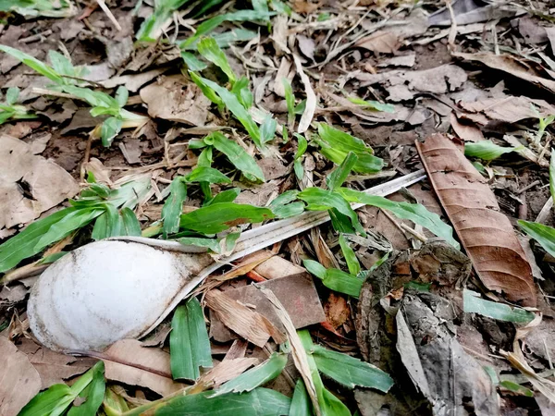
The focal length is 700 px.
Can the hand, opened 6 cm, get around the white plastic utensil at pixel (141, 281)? Yes.
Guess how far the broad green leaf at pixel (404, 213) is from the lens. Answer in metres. It's about 0.268 m away.
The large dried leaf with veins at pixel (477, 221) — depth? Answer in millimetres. Close to 268 mm.
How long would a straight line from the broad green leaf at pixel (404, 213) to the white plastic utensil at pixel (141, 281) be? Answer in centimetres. They're about 10.2 cm apart.
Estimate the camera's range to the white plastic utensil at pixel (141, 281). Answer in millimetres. Its depth is about 245 mm.
